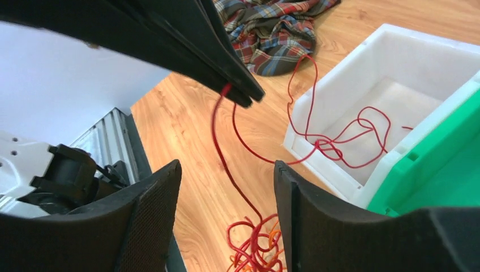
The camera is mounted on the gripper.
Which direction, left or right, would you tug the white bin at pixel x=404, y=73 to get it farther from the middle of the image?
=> Right.
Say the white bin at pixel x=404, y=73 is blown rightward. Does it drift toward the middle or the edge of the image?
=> The edge.
